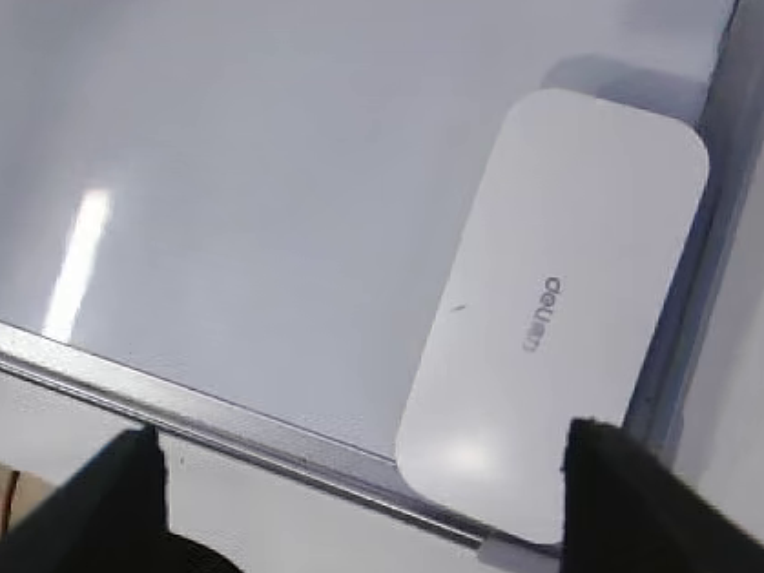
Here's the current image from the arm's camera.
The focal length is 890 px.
Suppose a hand presses on the camera-view right side of the eraser and shoves it sideways; will the eraser go away from the gripper or toward the gripper?
Answer: Toward the gripper.
If I flick the eraser sideways toward whichever left-or-right border of the image is closest, does it go left or right?
Answer: Right.
